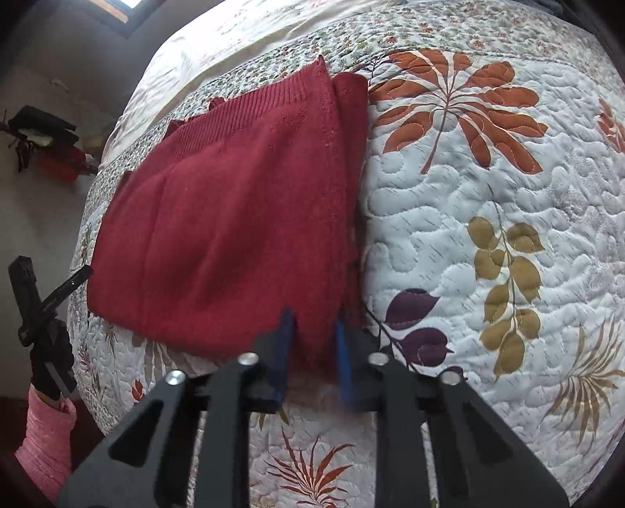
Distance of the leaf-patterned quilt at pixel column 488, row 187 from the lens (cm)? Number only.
11.8

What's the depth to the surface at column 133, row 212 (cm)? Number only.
27.2

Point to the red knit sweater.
column 234, row 218

